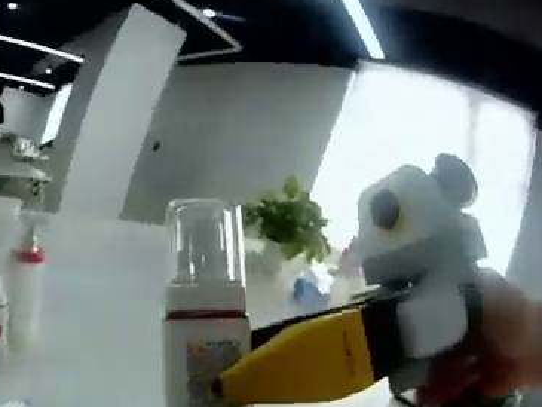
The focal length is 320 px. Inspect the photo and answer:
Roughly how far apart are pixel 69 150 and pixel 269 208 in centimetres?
203.5

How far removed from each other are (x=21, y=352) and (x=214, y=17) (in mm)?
3217

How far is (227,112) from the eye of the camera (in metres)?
3.08

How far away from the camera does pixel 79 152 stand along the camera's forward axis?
2.26 m

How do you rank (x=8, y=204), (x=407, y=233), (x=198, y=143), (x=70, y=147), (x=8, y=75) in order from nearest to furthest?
(x=407, y=233)
(x=8, y=204)
(x=70, y=147)
(x=198, y=143)
(x=8, y=75)

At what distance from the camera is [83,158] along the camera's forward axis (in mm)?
2304

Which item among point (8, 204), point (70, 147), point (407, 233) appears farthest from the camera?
point (70, 147)

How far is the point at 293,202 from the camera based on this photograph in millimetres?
1242

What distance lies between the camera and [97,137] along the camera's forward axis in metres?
2.36

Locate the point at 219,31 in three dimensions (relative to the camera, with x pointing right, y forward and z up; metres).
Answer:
(-0.413, 2.760, 1.729)

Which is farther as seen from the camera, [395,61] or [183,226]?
[395,61]

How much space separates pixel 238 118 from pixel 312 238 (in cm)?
210.4

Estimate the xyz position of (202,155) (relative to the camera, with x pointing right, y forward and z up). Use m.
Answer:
(-0.665, 3.104, 0.500)

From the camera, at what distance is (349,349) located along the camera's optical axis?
8.6cm

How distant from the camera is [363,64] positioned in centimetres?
261.5

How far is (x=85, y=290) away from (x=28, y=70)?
5.43 meters

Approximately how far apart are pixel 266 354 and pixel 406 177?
0.422ft

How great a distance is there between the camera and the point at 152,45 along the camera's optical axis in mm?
2531

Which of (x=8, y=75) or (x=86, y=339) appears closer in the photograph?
(x=86, y=339)

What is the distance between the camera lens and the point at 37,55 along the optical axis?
3.64m

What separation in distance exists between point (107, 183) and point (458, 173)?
9.302 ft

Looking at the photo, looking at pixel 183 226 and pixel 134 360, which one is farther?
pixel 134 360

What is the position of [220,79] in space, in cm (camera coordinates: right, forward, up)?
(-48.0, 319.9, 136.4)
